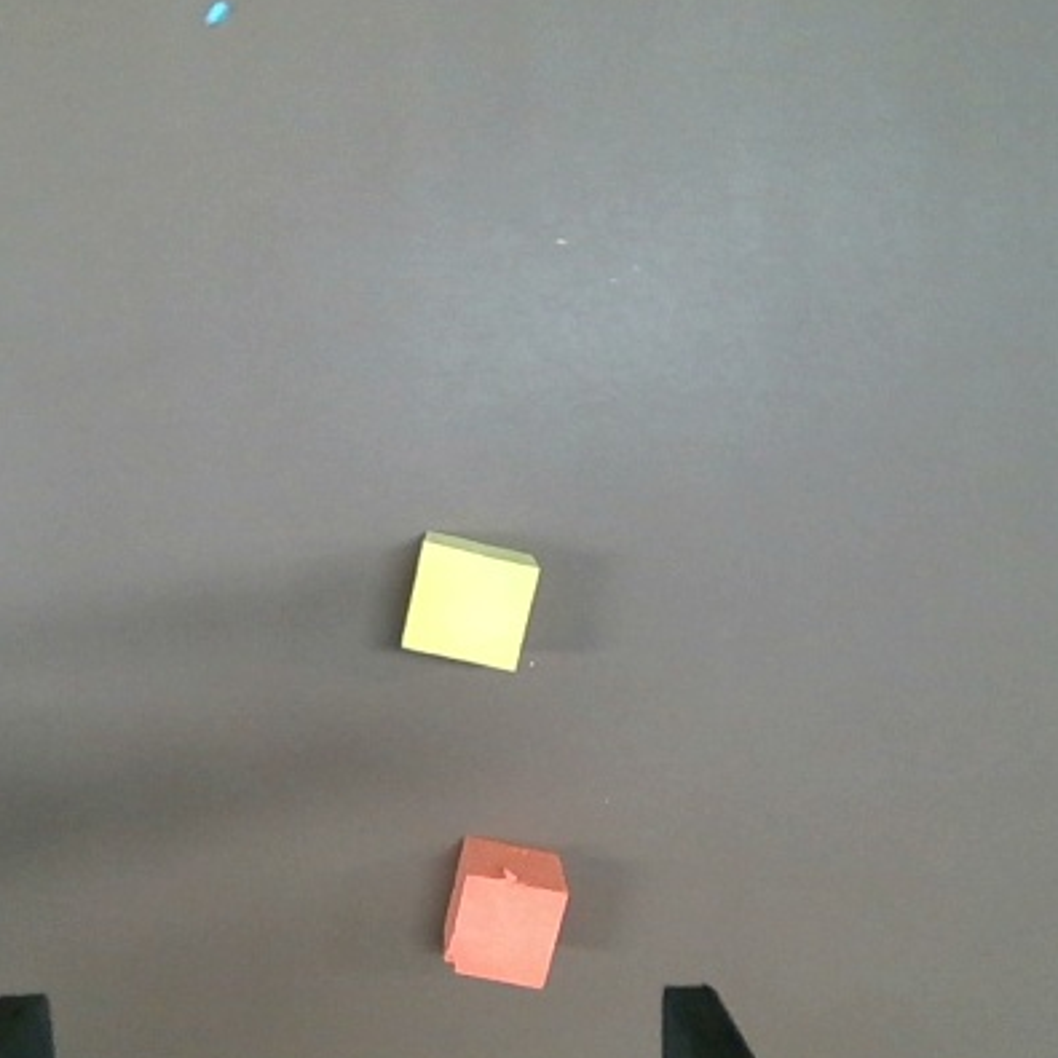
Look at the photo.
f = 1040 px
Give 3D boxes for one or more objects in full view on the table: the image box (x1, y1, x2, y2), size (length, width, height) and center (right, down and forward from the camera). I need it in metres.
1. orange cube: [445, 836, 568, 988], [0.069, 0.063, 0.059], [-0.015, 0.220, 0.598] m

